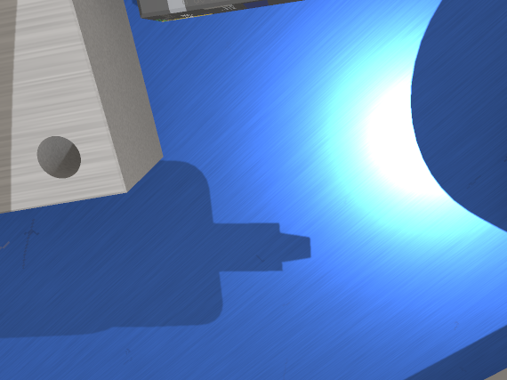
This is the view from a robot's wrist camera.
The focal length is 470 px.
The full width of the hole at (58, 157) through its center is 0.009 meters.
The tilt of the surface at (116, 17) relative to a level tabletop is 90°.
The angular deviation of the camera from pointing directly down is 18°.
